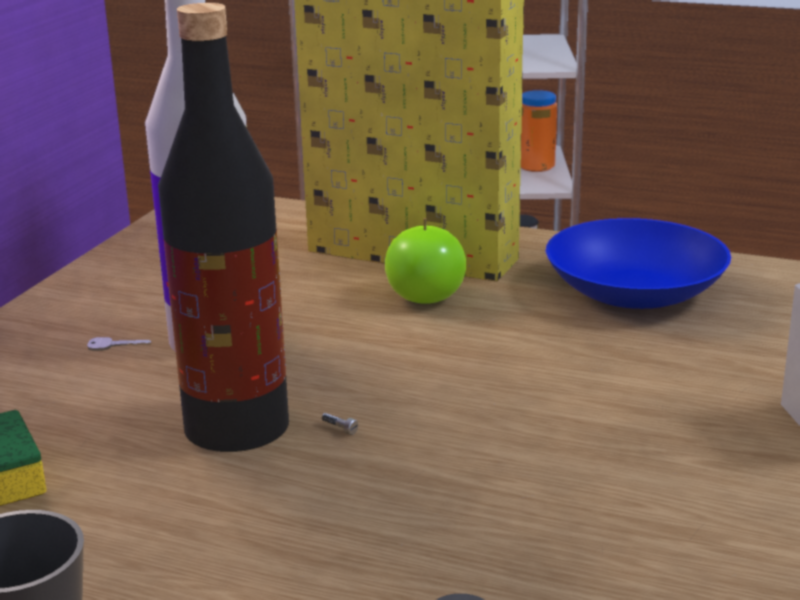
**What's the z-distance of the spot at pixel <553, 252> from the camera?**
About 113.3 centimeters.

**What's the z-distance of the bottle located at <221, 255> from the camera?**
About 83.7 centimeters.

**What's the z-distance of the key located at <109, 343> from the camera?**
About 105.1 centimeters.

**What's the z-distance of the bolt located at <344, 424> from the camera?**
About 91.2 centimeters.

**What's the z-distance of the bowl located at <637, 261> from the camera?**
About 116.9 centimeters.

**What's the z-distance of the spot at pixel <316, 127> from the camera?**
About 116.8 centimeters.

